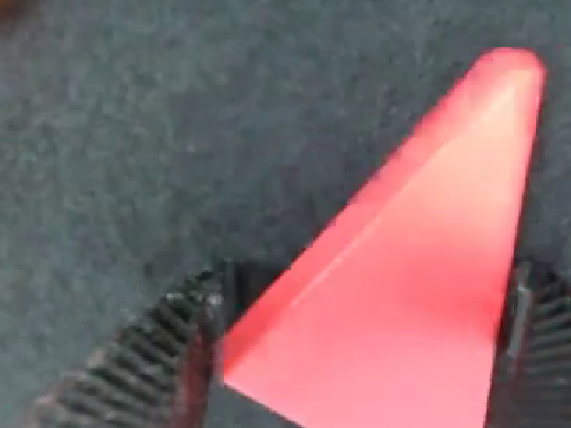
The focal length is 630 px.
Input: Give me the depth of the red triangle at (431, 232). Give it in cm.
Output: 10 cm
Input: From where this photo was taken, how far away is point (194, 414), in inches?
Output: 4 in
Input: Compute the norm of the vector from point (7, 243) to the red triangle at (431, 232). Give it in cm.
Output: 7 cm
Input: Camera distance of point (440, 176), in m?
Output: 0.10 m
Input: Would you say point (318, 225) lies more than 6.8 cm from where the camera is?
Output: Yes
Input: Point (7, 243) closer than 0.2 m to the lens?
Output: Yes
